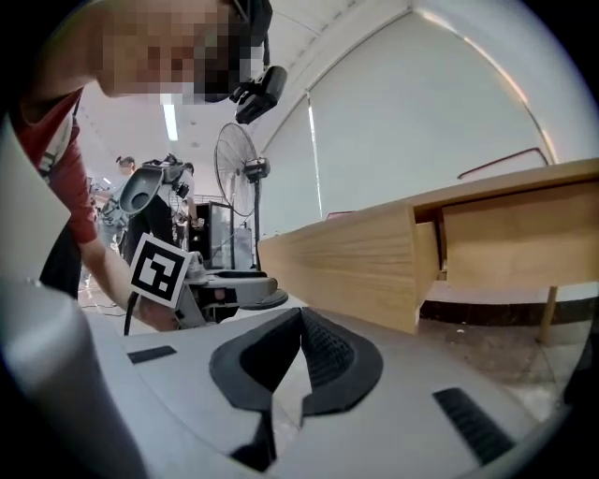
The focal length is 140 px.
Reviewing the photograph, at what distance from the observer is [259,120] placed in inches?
86.70

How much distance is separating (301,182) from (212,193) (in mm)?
3533

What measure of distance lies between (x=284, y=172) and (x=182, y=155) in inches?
125.95

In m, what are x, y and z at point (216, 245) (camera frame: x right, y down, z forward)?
(-1.172, 0.130, 1.832)

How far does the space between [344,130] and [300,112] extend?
1061 millimetres

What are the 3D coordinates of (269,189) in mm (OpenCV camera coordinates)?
(-570, -858, 2504)

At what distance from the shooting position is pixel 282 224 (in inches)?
82.16

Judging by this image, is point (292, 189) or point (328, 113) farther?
point (292, 189)

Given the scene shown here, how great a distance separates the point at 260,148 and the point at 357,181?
8.917 ft

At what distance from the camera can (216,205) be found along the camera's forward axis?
5.926 feet

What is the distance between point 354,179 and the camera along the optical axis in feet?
3.53

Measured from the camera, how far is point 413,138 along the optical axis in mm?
666

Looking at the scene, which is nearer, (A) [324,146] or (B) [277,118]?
(A) [324,146]

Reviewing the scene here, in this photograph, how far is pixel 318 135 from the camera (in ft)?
4.60

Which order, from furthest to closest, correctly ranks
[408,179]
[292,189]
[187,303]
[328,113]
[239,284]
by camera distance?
[292,189] > [328,113] > [408,179] > [239,284] > [187,303]

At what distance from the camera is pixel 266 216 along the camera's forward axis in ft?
8.52

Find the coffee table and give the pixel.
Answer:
(516,234)

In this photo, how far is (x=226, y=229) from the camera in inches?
77.77
